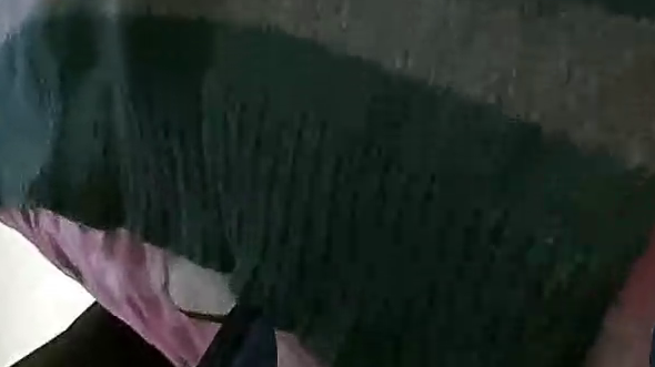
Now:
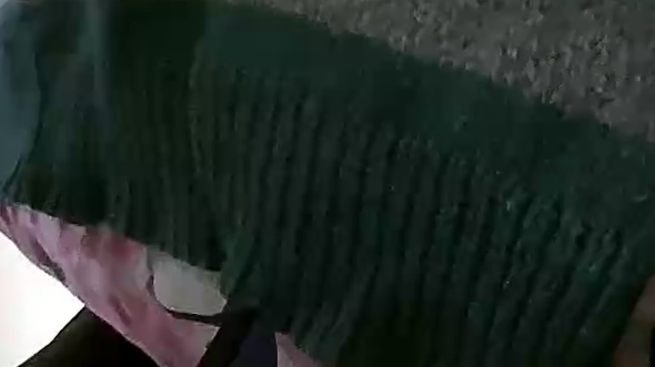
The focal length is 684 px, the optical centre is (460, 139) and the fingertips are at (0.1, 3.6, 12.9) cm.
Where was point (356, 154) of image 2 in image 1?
[353, 169]
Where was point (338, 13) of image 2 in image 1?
[337, 37]
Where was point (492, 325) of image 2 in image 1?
[475, 328]
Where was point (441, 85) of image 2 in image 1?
[429, 106]
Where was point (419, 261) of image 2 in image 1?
[409, 267]
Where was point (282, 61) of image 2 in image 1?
[286, 82]
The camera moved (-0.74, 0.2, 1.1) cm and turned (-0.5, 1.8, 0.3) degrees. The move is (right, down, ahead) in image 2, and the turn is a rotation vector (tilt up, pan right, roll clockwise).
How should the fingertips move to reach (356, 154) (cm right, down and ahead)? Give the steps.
In image 1: (353, 169)
Lens distortion: small
With the camera's turn undone = (353, 169) rotated by (0.5, -1.8, -0.3) degrees = (331, 164)
Disparity in x = 331 − 356 = -25 px
Pixels from centre = 331 − 460 = -129 px
Depth = (focal length × move right − pixels from centre × move ahead) / disparity = (684 × (-0.74) − (-129) × 1.1) / (-25) = (-506.16 − (-141.9)) / (-25) = -364.26 / (-25) = 14.6 cm
Right of the camera = (x − centre x) × depth / focal length = (356 − 460) × 14.6 / 684 = -2.2 cm
Down from the camera = (y − centre y) × depth / focal length = (154 − 139) × 14.6 / 684 = 0.3 cm
Offset = (right, down, depth) − fingertips = (-2.2, 0.3, 14.6) − (0.1, 3.6, 12.9) = (-2.3, -3.3, 1.7) cm
Would closing now pinch that exact spot? no
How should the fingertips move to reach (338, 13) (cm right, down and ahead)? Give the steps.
In image 1: (337, 37)
Lens distortion: small
With the camera's turn undone = (337, 37) rotated by (0.5, -1.8, -0.3) degrees = (314, 31)
Disparity in x = 314 − 338 = -24 px
Pixels from centre = 314 − 460 = -146 px
Depth = (focal length × move right − pixels from centre × move ahead) / disparity = (684 × (-0.74) − (-146) × 1.1) / (-24) = (-506.16 − (-160.6)) / (-24) = -345.56 / (-24) = 14.4 cm
Right of the camera = (x − centre x) × depth / focal length = (338 − 460) × 14.4 / 684 = -2.6 cm
Down from the camera = (y − centre y) × depth / focal length = (13 − 139) × 14.4 / 684 = -2.7 cm
Offset = (right, down, depth) − fingertips = (-2.6, -2.7, 14.4) − (0.1, 3.6, 12.9) = (-2.7, -6.3, 1.5) cm
Would closing now pinch that exact spot? no
